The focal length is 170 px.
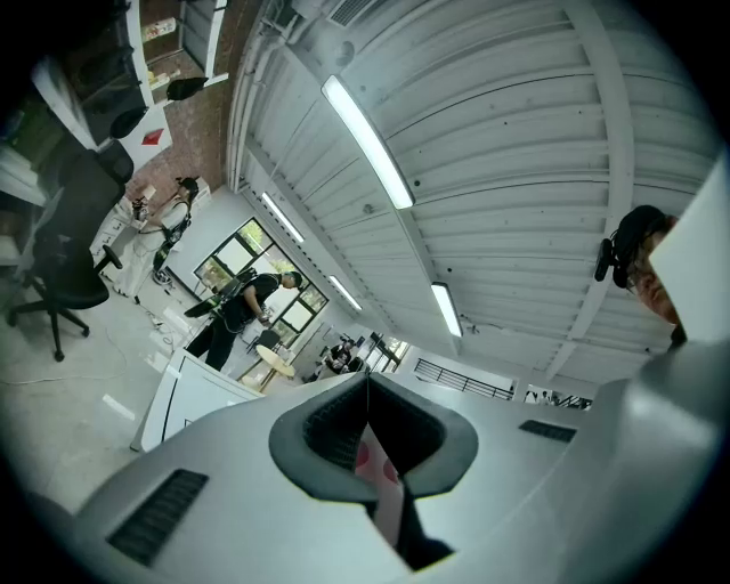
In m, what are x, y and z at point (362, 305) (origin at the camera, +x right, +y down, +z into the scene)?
(-0.116, 0.465, 5.820)

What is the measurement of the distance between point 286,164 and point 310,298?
15.448 ft

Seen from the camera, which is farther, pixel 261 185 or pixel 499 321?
pixel 261 185

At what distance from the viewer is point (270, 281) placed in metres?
1.944

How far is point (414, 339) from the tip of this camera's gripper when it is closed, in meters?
5.695

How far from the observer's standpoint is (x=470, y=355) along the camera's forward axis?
4089 mm

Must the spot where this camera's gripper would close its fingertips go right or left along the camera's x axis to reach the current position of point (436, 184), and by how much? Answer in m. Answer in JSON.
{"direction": "right", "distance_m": 0.760}

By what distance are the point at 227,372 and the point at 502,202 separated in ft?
14.970

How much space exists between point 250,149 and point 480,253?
4.455 m

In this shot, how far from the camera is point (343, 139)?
178.9 centimetres

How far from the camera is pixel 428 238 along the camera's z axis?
2.316 m

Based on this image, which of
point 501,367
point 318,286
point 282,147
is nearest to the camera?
point 282,147

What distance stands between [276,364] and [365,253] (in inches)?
102.21

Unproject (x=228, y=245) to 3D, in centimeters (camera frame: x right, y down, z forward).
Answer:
(-428.4, -142.9, 455.4)

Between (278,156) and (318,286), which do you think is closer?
(278,156)

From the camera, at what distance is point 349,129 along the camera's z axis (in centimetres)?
121.8

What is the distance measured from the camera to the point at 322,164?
7.560 feet

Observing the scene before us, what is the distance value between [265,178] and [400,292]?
4266 mm

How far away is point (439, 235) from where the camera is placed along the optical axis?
2.158 metres

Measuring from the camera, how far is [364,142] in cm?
126.4

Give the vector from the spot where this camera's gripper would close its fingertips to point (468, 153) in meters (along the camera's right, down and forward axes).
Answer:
(0.931, -1.320, 1.102)

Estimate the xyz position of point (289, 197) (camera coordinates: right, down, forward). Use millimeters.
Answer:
(-1584, -1942, 3199)

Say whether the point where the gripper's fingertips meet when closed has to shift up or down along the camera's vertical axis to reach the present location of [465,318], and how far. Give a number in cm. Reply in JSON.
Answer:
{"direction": "down", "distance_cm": 48.9}

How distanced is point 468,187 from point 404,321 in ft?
13.453

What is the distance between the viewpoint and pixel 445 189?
1.641 metres

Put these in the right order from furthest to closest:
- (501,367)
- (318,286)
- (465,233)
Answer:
(318,286) → (501,367) → (465,233)

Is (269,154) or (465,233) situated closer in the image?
(465,233)
